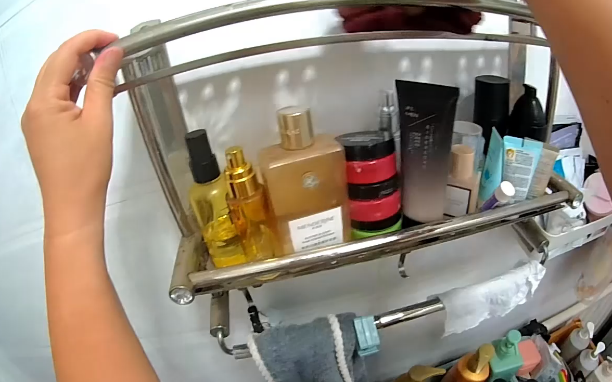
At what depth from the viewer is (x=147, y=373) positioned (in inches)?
6.47

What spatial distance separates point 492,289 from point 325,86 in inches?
13.12

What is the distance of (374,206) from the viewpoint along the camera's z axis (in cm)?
30.9

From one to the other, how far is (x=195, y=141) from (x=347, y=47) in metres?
0.190

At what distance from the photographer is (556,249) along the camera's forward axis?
408 mm

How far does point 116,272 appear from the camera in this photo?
0.438 m

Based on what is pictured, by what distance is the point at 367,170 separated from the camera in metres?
0.291

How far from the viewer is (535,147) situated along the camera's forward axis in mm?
283

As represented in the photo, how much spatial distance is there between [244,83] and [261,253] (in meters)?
0.183

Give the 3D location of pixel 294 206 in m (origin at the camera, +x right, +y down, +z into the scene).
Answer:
(-0.010, 0.014, 0.286)

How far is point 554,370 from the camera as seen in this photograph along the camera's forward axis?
489mm

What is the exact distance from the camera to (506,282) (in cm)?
35.8

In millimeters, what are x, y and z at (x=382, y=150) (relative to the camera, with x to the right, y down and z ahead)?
(71, -39, 293)

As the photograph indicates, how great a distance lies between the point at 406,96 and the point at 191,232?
254 millimetres

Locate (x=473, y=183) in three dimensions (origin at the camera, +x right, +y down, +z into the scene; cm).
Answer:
(17.7, -1.2, 30.8)

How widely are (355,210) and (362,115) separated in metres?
0.129

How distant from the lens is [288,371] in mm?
339

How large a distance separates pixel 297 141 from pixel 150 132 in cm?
13.5
